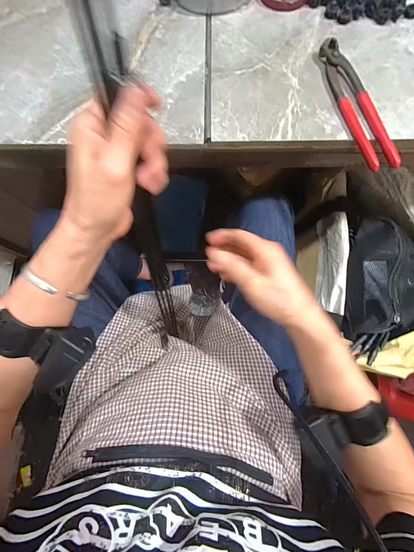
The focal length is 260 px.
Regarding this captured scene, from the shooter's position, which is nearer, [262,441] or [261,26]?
[262,441]

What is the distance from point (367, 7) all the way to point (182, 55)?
0.279 m

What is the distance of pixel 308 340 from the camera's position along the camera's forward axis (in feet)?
0.883

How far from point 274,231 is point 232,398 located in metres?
0.275

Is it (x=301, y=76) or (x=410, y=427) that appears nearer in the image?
(x=301, y=76)

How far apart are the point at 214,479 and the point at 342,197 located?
56.6 centimetres

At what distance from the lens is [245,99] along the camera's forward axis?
36.5cm

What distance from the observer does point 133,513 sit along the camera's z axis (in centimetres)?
21.1

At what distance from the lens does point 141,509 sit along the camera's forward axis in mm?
215

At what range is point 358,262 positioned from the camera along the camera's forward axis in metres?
0.502

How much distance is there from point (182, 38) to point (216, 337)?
1.526 ft

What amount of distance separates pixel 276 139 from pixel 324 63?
141 mm

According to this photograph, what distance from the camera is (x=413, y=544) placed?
213 mm

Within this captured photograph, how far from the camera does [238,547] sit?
192mm

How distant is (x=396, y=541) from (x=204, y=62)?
57.1 cm

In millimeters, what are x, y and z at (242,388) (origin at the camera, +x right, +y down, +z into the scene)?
(51, 160, 377)

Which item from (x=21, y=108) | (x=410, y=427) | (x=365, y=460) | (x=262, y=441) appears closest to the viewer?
(x=365, y=460)

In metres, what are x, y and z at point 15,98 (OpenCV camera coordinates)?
(-0.268, -0.249, 0.371)

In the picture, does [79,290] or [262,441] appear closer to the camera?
[79,290]

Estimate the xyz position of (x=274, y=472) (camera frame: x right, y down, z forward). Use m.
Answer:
(0.081, 0.236, 0.316)

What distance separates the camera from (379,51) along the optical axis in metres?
0.376

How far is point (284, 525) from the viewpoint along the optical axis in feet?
0.755

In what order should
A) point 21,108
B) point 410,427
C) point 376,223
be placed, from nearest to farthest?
point 21,108
point 376,223
point 410,427
